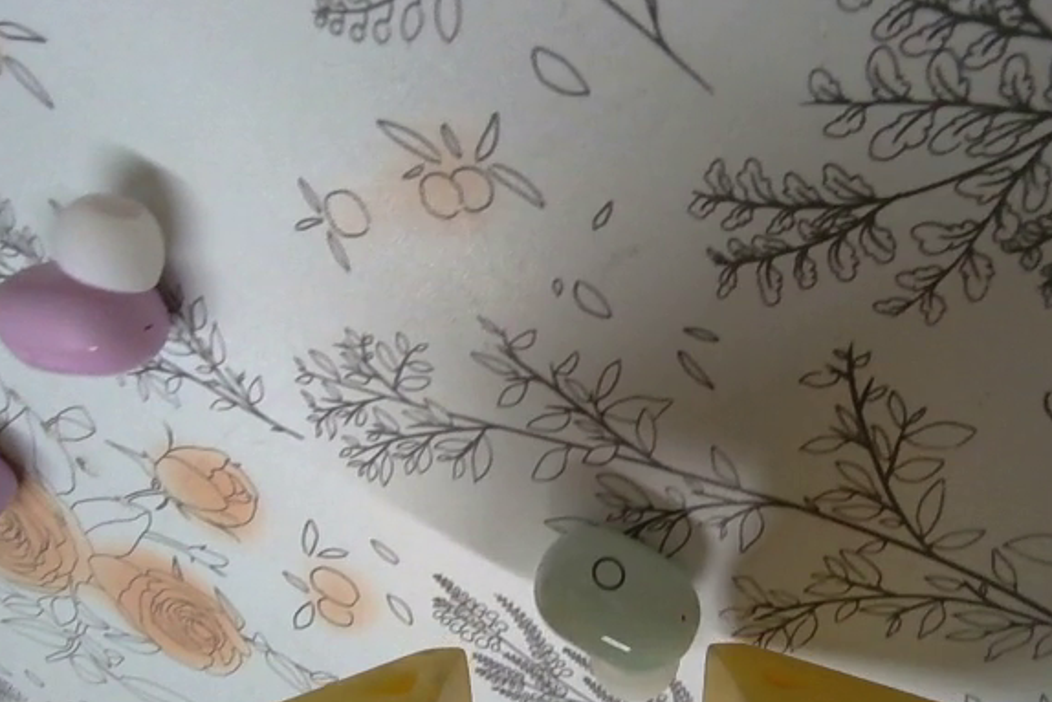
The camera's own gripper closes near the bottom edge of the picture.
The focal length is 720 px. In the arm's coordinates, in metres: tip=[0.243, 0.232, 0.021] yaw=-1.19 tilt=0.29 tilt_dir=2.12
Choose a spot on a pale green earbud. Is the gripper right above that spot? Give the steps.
Pale green earbud: at (614, 603)
Where the gripper would land: (589, 674)
Error right in the image ≈ 0.003 m
Error up in the image ≈ 0.013 m
Image right, in the arm's axes = (cos(yaw), sin(yaw)) = (cos(-1.19), sin(-1.19)) = (0.372, -0.928)
Image up, in the arm's axes = (-sin(yaw), cos(yaw)) = (0.928, 0.372)
Move = error right · image right + error up · image up = 0.003 · (0.372, -0.928) + 0.013 · (0.928, 0.372) = (0.013, 0.002) m
New position = tip + move = (0.243, 0.232) + (0.013, 0.002) = (0.256, 0.234) m
Distance to move = √(0.013² + 0.002²) = 0.013 m
Lined up (within 0.02 m)? 0.013 < 0.02, so yes
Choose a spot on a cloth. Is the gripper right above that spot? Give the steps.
Cloth: at (941, 77)
Where the gripper would land: (589, 674)
Error right in the image ≈ 0.030 m
Error up in the image ≈ 0.071 m
Image right, in the arm's axes = (cos(yaw), sin(yaw)) = (cos(-1.19), sin(-1.19)) = (0.372, -0.928)
Image up, in the arm's axes = (-sin(yaw), cos(yaw)) = (0.928, 0.372)
Move = error right · image right + error up · image up = 0.030 · (0.372, -0.928) + 0.071 · (0.928, 0.372) = (0.077, -0.001) m
New position = tip + move = (0.243, 0.232) + (0.077, -0.001) = (0.320, 0.231) m
Distance to move = √(0.077² + (-0.001)²) = 0.077 m
Lined up (within 0.02 m)? 0.077 ≥ 0.02, so no
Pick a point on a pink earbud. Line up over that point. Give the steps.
Pink earbud: at (76, 318)
Where the gripper would land: (589, 674)
Error right in the image ≈ -0.065 m
Error up in the image ≈ 0.044 m
Image right, in the arm's axes = (cos(yaw), sin(yaw)) = (cos(-1.19), sin(-1.19)) = (0.372, -0.928)
Image up, in the arm's axes = (-sin(yaw), cos(yaw)) = (0.928, 0.372)
Move = error right · image right + error up · image up = -0.065 · (0.372, -0.928) + 0.044 · (0.928, 0.372) = (0.017, 0.077) m
New position = tip + move = (0.243, 0.232) + (0.017, 0.077) = (0.260, 0.309) m
Distance to move = √(0.017² + 0.077²) = 0.079 m
Already lined up (within 0.02 m)? 0.079 ≥ 0.02, so no
